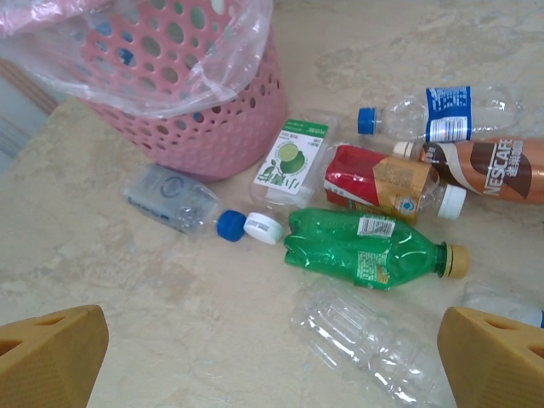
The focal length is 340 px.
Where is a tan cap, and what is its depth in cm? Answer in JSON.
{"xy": [457, 261], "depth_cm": 28.1}
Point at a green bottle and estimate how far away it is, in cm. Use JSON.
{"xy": [361, 248], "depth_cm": 30.6}
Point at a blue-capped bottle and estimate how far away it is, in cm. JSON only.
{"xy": [457, 114], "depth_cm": 33.1}
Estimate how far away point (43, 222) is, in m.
0.480
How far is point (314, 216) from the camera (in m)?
0.313
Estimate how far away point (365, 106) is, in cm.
42.3
